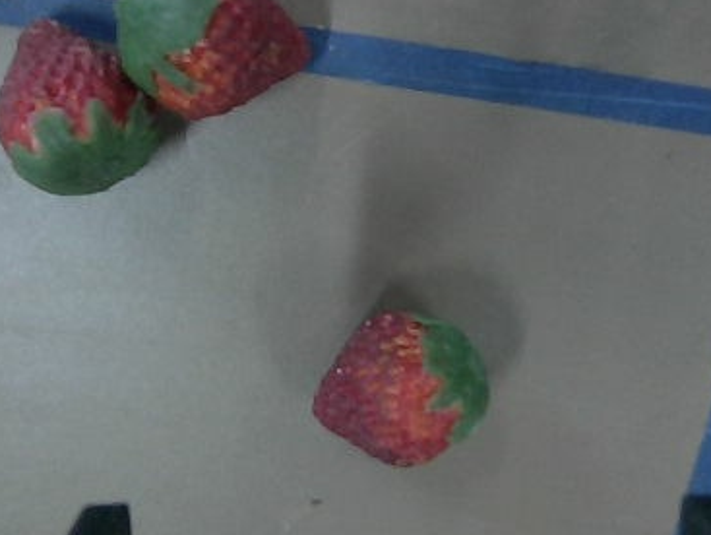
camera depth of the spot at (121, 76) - 0.171 m
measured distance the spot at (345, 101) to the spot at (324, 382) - 0.061 m
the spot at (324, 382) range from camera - 0.198 m
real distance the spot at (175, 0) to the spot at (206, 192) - 0.052 m
